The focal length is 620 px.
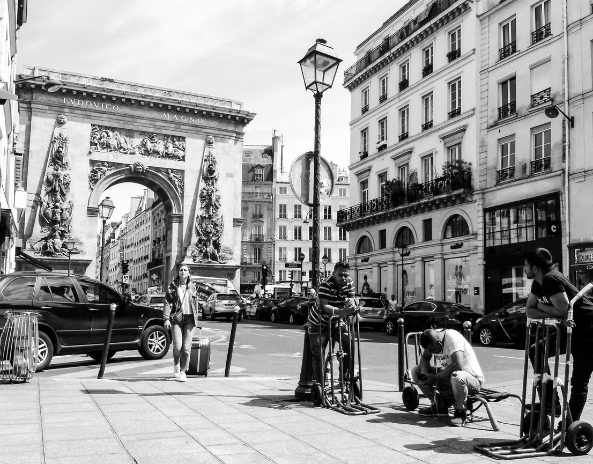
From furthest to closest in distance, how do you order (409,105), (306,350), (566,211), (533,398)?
1. (409,105)
2. (566,211)
3. (306,350)
4. (533,398)

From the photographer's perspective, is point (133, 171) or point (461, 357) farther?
point (133, 171)

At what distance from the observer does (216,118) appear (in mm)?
49131

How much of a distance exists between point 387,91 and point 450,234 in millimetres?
11606

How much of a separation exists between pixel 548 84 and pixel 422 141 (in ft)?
30.1

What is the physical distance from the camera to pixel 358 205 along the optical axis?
40.5 metres

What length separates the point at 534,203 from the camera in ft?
87.9

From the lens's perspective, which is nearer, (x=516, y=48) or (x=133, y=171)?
(x=516, y=48)

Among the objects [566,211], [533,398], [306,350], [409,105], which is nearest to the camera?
[533,398]

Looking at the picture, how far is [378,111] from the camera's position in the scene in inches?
1579

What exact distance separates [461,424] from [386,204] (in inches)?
1236

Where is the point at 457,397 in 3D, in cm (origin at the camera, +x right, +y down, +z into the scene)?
(161, 165, 616)

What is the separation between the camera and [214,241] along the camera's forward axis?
47.2 m

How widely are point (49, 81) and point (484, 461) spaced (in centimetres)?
2347

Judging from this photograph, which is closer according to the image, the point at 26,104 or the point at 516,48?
the point at 516,48

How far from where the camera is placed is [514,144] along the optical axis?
93.3 ft

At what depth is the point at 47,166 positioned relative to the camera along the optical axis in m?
43.5

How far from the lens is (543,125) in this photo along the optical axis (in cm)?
2678

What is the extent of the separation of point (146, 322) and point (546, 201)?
19173 mm

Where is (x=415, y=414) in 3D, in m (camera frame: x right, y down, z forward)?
(1.31, 2.02, 6.81)

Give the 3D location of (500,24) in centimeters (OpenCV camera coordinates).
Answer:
(991, -1004, 3022)

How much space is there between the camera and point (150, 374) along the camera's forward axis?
11005 millimetres

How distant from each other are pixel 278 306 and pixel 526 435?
1179 inches
